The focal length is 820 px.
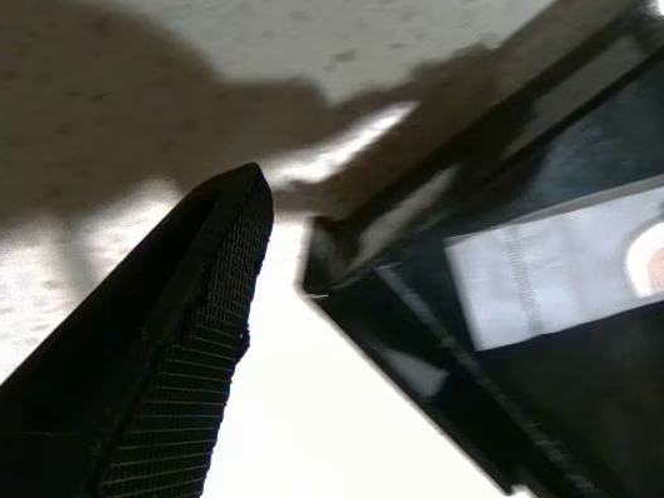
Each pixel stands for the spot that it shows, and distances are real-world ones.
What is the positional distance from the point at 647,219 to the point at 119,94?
149 mm

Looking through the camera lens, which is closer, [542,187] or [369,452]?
[542,187]

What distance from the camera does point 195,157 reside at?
236mm

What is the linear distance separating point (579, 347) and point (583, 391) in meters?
0.017

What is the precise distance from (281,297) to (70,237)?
60 millimetres

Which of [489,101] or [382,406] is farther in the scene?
[382,406]

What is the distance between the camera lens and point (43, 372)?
9.4 centimetres

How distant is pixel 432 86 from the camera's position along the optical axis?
22.7cm

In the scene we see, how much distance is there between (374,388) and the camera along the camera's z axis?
266mm

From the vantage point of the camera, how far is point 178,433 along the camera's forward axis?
10.2 centimetres

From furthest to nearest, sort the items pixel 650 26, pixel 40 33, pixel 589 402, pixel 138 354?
1. pixel 589 402
2. pixel 40 33
3. pixel 650 26
4. pixel 138 354

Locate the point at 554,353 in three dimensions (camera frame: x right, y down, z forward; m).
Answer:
(0.070, 0.033, 0.249)

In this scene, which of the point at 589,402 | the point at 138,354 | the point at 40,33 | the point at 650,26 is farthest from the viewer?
the point at 589,402

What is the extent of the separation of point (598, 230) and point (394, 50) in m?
0.077

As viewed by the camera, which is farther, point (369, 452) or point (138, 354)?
point (369, 452)

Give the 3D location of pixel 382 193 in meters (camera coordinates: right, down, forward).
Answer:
(0.015, -0.016, 0.239)

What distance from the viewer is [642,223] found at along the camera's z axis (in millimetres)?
226

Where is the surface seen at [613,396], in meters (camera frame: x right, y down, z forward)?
(0.092, 0.049, 0.256)

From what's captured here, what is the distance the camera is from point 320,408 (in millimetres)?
269

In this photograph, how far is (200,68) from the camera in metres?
0.226

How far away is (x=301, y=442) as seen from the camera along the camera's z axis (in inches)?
10.79

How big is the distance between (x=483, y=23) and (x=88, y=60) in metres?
0.104

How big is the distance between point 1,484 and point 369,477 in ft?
0.692
